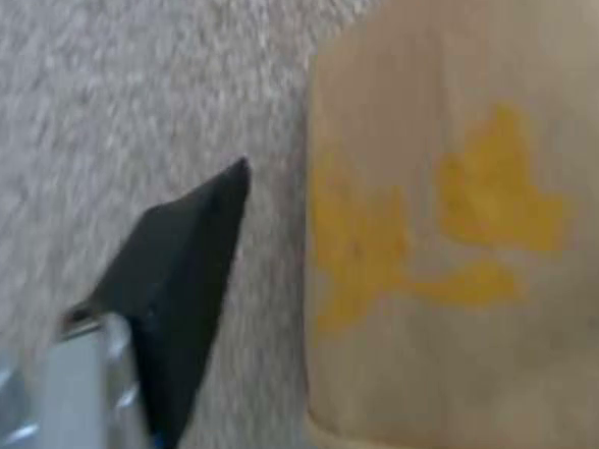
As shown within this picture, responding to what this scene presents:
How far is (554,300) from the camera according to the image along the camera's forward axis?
0.077m

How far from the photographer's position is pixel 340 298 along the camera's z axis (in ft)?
0.354

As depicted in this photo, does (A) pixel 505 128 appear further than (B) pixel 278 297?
No

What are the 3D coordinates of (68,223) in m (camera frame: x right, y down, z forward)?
(-0.054, 0.000, 0.126)

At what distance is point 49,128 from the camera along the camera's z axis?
0.125 meters

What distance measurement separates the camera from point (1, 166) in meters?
0.124

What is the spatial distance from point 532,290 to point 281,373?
2.86 inches

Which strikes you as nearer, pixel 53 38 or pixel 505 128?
pixel 505 128

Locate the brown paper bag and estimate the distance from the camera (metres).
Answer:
[480,234], 0.081 metres

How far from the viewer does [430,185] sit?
86mm

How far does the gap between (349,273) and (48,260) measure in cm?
7.2

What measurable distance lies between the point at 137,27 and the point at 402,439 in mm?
96

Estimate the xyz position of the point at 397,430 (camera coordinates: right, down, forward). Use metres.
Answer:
(0.020, 0.030, 0.097)

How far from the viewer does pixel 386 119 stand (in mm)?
94

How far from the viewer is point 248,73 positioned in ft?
0.432

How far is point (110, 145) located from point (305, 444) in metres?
0.075

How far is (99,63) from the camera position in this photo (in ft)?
0.416

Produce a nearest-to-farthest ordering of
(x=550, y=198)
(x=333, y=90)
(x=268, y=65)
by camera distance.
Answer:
(x=550, y=198), (x=333, y=90), (x=268, y=65)
